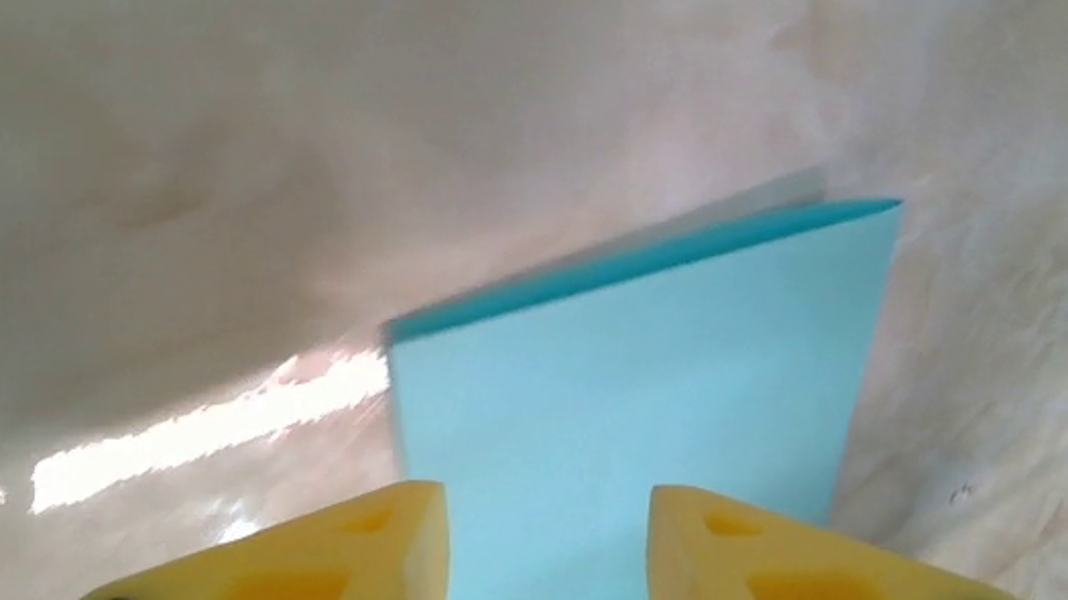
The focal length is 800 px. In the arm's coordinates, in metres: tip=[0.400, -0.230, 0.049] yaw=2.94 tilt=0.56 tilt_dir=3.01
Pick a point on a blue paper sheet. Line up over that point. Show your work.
Blue paper sheet: pixel (698, 358)
Where the gripper would land: (437, 389)
Offset right in the image ≈ 0.050 m
Offset up in the image ≈ -0.011 m (measured in the arm's xy plane; from this camera angle, the point appears above the landing spot)
Image right, in the arm's axes = (cos(yaw), sin(yaw)) = (cos(2.94), sin(2.94)) = (-0.980, 0.200)
Image up, in the arm's axes = (-sin(yaw), cos(yaw)) = (-0.200, -0.980)
Move = offset right × image right + offset up × image up = 0.050 × (-0.980, 0.200) + (-0.011) × (-0.200, -0.980) = (-0.047, 0.021) m
New position = tip + move = (0.400, -0.230) + (-0.047, 0.021) = (0.353, -0.209) m
Length of the move = √((-0.047)² + 0.021²) = 0.051 m
Lined up before moving (within 0.02 m)? 0.051 ≥ 0.02, so no
